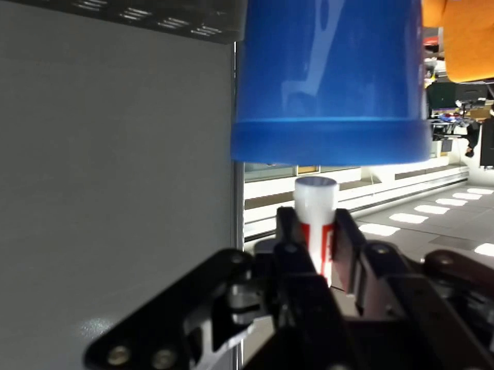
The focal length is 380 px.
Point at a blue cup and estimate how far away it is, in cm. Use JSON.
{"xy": [328, 94], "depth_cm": 13.4}
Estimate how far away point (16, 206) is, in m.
0.45
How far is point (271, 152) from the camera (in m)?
0.14
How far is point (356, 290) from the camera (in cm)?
13.7
